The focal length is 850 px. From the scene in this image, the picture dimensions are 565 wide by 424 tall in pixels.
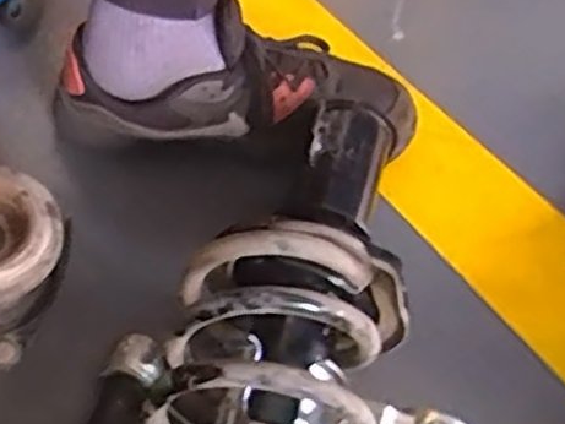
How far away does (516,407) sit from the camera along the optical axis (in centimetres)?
59.2

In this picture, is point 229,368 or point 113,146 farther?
point 113,146

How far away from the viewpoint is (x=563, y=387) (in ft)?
1.976

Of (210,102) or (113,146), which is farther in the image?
(113,146)

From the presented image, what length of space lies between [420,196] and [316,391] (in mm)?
270

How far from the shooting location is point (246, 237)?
500 mm

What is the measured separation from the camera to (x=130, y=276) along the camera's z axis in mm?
599

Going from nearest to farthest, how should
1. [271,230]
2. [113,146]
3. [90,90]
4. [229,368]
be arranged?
1. [229,368]
2. [271,230]
3. [90,90]
4. [113,146]

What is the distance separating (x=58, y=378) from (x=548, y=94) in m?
0.488

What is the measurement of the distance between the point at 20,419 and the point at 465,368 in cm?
29.4

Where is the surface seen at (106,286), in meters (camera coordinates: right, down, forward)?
(-0.122, 0.051, 0.590)

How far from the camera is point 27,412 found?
1.757 feet

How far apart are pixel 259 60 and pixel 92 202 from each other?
166mm

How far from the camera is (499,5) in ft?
2.759

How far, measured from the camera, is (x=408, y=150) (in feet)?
2.331

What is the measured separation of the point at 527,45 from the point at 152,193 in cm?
39.0

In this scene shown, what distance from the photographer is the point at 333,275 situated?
0.519 m

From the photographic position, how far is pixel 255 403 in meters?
0.473

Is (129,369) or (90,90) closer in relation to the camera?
(129,369)

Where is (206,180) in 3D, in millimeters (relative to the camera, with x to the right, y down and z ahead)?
(-58, -24, 650)

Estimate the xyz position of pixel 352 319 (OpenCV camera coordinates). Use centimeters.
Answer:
(3.6, 5.7, 48.3)

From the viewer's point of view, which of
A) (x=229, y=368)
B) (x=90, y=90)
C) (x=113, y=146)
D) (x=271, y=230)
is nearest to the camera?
(x=229, y=368)

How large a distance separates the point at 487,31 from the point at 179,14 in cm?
36.3
